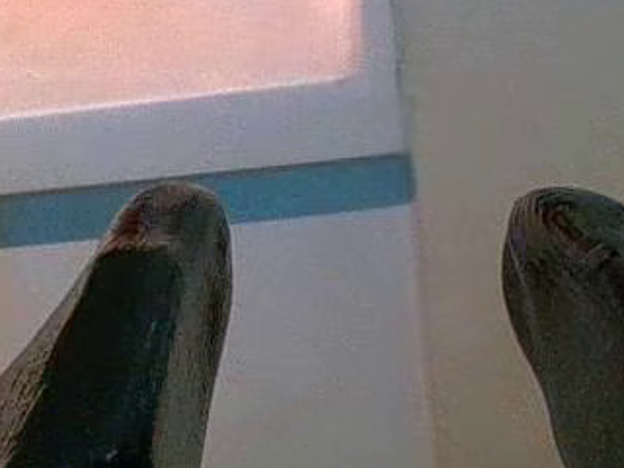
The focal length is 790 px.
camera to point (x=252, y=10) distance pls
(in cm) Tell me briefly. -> Its depth is about 33.7 cm.
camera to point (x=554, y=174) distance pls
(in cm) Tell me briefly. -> Its depth is about 29.3 cm.
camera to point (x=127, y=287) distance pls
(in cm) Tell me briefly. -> Its depth is about 7.3 cm.
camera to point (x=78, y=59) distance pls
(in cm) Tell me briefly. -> Its depth is about 32.6 cm.
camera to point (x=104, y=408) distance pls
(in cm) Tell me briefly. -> Its depth is about 6.3 cm.
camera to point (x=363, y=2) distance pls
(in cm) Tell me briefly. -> Its depth is about 25.6 cm.
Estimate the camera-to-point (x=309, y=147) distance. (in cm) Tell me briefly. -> Approximately 28.9 cm.
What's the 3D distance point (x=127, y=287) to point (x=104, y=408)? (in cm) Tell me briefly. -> It comes to 1.4 cm.
